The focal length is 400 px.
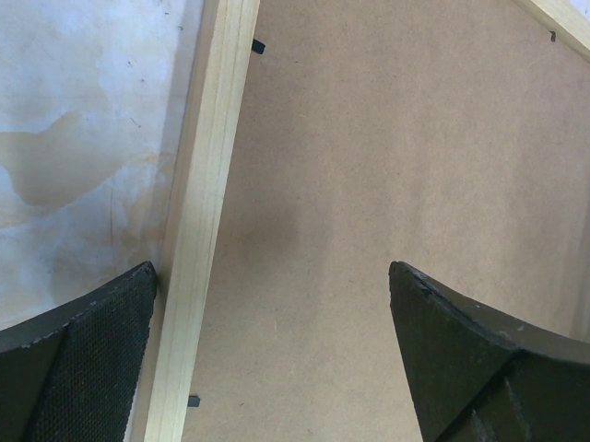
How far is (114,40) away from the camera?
0.425 feet

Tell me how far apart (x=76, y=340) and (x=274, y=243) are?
98mm

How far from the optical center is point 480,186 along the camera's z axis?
248 mm

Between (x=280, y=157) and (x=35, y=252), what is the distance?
0.097m

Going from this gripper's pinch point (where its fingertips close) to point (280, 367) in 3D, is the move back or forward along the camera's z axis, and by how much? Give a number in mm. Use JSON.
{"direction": "forward", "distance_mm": 38}

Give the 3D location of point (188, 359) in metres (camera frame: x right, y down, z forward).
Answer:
(-0.042, 0.054, 0.154)

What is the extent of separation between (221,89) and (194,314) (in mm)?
86

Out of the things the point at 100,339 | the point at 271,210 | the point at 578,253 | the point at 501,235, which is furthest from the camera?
the point at 578,253

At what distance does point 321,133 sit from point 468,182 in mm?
113

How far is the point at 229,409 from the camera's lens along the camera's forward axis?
0.571 ft

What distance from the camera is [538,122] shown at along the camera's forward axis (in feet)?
0.896

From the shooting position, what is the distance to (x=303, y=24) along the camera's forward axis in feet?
0.533

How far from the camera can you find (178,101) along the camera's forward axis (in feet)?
0.474

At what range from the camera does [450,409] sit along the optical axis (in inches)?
3.93

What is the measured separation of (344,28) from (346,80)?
0.072ft

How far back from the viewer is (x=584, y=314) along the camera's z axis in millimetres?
374

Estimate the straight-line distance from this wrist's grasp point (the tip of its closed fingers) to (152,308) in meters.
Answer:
0.045

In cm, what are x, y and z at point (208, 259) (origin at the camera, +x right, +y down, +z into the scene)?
(-3.4, 1.5, 15.3)

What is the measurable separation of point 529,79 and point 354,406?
0.227m

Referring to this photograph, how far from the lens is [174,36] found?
0.140 meters

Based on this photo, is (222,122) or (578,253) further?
(578,253)

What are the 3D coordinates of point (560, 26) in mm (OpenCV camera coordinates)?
(167, -123, 259)

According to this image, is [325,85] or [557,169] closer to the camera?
[325,85]

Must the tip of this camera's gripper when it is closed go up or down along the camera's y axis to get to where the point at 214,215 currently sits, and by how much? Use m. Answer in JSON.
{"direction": "up", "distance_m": 0.021}

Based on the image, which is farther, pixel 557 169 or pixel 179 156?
pixel 557 169

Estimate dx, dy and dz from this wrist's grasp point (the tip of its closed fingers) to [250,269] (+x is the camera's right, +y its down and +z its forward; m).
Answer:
(-0.011, 0.001, 0.020)

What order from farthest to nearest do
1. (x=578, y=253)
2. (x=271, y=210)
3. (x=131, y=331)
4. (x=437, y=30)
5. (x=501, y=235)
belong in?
(x=578, y=253) → (x=501, y=235) → (x=437, y=30) → (x=271, y=210) → (x=131, y=331)
